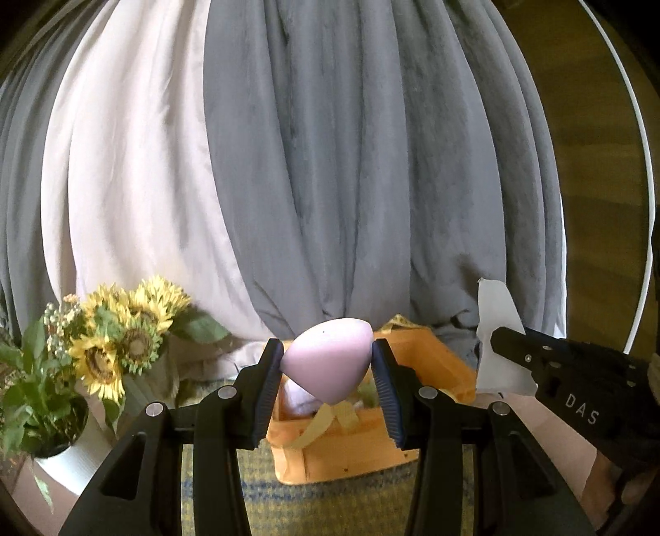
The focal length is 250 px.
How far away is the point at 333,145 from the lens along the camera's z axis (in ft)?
1.292

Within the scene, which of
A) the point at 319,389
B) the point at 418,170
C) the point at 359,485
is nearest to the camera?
the point at 319,389

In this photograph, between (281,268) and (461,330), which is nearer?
(281,268)

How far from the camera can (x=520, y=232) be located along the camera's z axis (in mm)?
355

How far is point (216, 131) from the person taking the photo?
369 mm

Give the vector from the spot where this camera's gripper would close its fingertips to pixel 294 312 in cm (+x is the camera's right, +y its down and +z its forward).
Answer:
(-6.1, 2.5, 34.0)

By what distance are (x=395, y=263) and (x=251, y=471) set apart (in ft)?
1.385

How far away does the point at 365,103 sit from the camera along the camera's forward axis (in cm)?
35.3

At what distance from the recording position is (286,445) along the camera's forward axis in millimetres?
238

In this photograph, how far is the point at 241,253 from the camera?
464 mm

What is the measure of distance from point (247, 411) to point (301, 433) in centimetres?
20.4

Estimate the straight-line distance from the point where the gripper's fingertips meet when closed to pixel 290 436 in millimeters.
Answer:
174

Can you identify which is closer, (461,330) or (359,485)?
(359,485)

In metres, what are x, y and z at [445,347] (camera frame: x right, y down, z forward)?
(0.196, 0.112, 0.381)

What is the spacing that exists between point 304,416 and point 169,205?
16.90 inches

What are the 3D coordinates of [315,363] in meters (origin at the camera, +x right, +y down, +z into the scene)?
(-0.005, 0.036, 0.106)

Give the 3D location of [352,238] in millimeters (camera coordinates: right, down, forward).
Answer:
(44, -75, 453)

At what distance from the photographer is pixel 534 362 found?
10.4cm

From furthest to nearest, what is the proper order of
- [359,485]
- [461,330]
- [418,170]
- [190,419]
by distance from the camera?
[461,330] > [418,170] > [359,485] > [190,419]

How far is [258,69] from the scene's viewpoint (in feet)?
0.976

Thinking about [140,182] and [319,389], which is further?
[140,182]

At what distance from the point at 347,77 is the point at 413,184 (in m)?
0.256

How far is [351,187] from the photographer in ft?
1.412

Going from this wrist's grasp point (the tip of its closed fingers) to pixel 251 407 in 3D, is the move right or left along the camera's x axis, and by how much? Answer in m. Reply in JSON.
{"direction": "left", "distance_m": 0.025}

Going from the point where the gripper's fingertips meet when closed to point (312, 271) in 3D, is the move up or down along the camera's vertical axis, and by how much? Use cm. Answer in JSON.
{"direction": "up", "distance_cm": 5.0}

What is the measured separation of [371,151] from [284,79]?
19.8 centimetres

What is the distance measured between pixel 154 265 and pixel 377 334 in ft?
1.414
